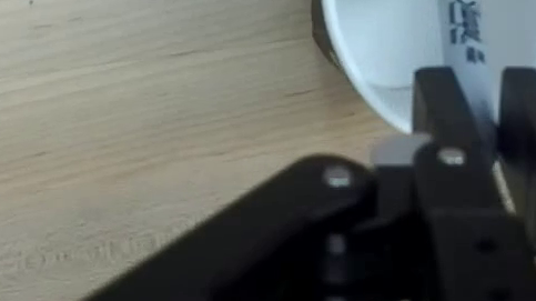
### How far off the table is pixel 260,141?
approx. 0.0cm

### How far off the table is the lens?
approx. 30.8cm

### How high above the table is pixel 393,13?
approx. 2.4cm

